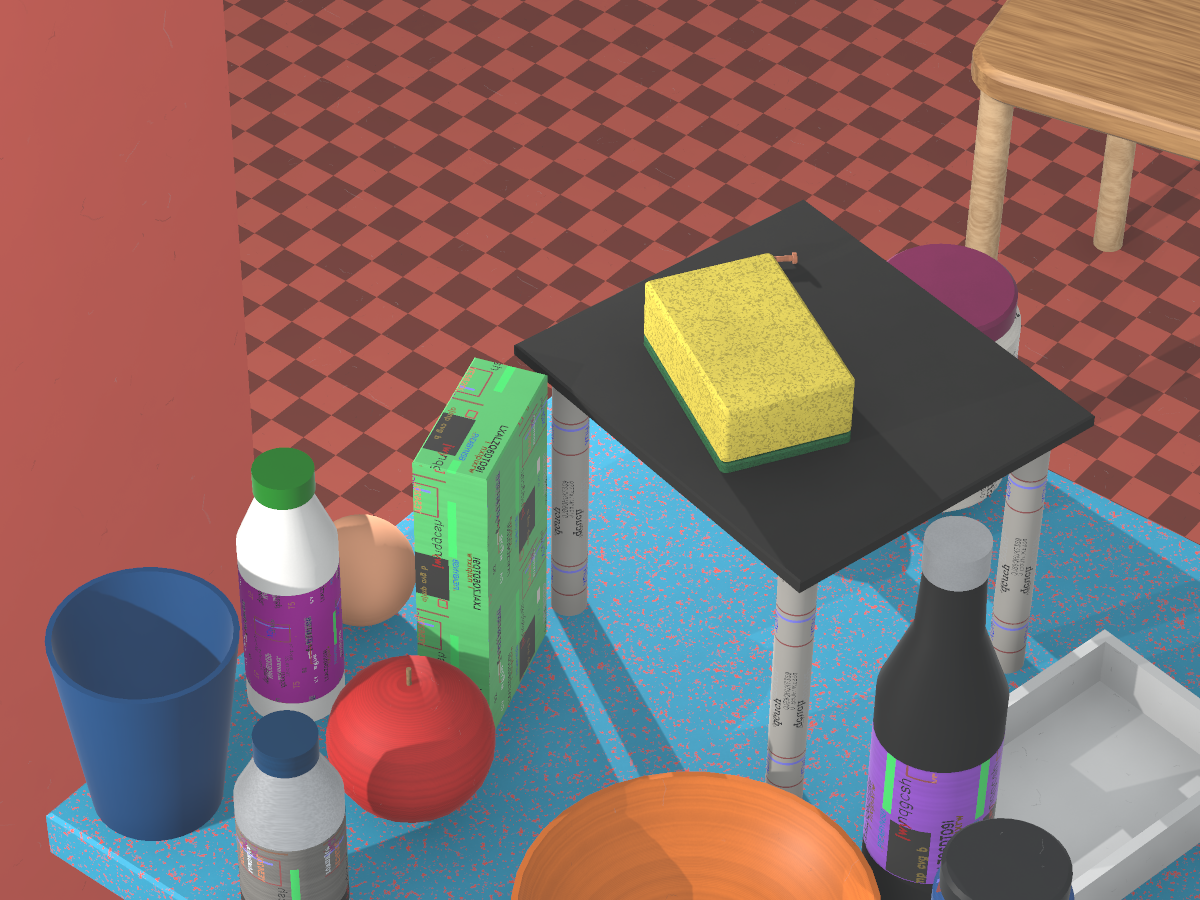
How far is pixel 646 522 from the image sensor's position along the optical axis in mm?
1954

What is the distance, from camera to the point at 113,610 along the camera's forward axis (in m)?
1.77

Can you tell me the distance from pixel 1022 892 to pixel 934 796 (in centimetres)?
10.3

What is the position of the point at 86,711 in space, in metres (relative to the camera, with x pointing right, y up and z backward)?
(-0.237, -0.121, -1.717)

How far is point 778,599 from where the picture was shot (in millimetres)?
1718

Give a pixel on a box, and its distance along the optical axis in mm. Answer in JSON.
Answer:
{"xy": [484, 529], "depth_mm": 1739}

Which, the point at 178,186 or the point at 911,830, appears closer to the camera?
the point at 911,830

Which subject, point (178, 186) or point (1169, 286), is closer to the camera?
point (178, 186)

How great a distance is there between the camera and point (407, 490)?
328.3 cm

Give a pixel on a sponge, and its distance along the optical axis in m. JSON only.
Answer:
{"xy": [748, 362], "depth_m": 1.729}

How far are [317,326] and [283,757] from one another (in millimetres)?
1815

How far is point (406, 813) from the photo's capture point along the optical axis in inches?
69.39

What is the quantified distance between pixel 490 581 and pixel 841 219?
185.6 centimetres

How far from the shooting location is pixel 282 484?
1752 mm

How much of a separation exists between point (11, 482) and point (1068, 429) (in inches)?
30.90

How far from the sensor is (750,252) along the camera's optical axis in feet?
6.08

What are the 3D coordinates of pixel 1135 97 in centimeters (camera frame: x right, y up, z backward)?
(42.7, 28.1, -295.8)

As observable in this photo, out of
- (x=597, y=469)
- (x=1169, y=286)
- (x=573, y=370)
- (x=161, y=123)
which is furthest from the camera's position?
(x=1169, y=286)

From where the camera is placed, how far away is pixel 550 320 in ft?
11.35
